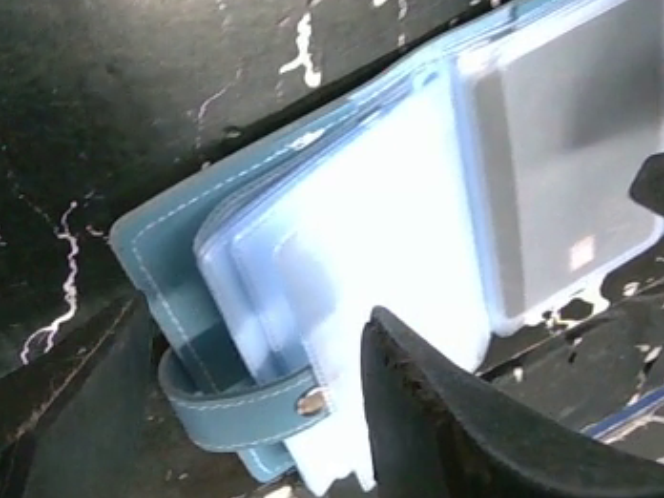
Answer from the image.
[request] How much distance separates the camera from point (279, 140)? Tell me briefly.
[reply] 6.0 inches or so.
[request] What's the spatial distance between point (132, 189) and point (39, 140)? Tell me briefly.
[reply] Estimated: 0.9 inches.
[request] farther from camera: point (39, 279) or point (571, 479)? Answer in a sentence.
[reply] It's point (39, 279).
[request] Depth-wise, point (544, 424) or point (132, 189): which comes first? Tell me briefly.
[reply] Point (544, 424), it seems.
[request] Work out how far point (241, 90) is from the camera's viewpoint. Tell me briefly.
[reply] 5.9 inches.
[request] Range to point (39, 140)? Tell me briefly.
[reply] 5.2 inches.
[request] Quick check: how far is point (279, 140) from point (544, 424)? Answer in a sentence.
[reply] It's about 3.3 inches.
